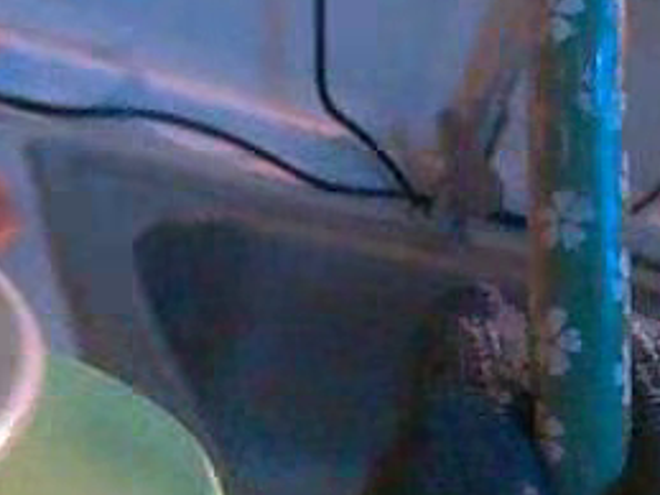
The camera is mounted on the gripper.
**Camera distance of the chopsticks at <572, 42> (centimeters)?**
about 7.1 cm

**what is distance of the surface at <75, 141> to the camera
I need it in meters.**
about 0.542 m

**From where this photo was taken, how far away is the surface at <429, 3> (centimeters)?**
about 61.7 cm

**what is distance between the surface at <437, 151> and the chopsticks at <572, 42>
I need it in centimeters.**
about 59.2 cm

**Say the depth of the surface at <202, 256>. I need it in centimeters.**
about 51.2 cm

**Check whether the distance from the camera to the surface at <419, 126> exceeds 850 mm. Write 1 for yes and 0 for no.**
0

